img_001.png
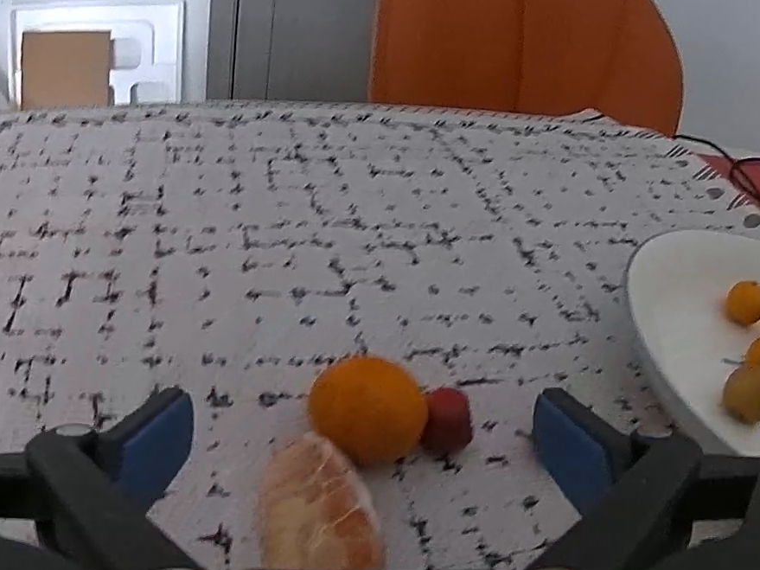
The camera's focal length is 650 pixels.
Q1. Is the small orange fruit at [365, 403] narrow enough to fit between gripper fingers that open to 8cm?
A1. Yes

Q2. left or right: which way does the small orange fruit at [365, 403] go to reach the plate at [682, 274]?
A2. Right

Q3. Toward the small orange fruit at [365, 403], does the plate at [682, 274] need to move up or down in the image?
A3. Down

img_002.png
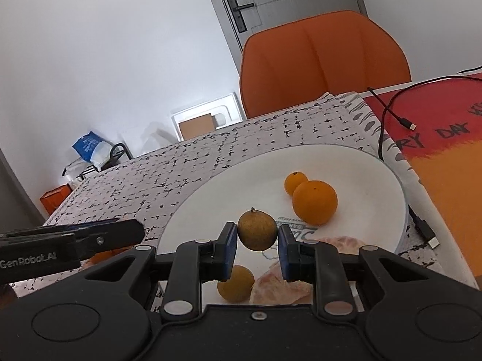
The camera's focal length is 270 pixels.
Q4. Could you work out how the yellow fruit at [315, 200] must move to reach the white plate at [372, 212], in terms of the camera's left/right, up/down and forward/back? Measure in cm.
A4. 4.3cm right, 0.8cm down, 1.8cm back

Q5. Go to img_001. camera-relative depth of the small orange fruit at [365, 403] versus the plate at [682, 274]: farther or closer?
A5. Closer

